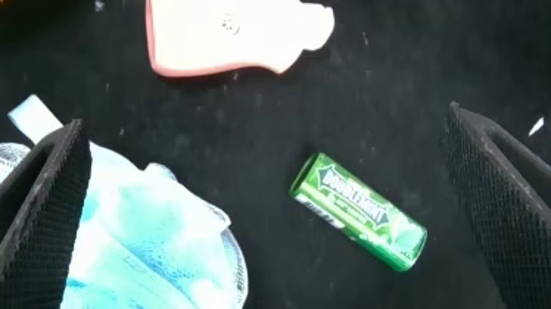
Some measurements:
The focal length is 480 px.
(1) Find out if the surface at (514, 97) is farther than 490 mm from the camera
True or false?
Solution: False.
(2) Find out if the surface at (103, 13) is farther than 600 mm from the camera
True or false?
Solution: False.
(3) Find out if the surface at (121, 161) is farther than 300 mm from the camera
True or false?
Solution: False.
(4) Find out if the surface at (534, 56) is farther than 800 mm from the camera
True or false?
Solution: False.
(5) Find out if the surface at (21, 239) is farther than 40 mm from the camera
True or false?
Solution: True.
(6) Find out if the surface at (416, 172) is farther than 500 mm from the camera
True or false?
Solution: False.
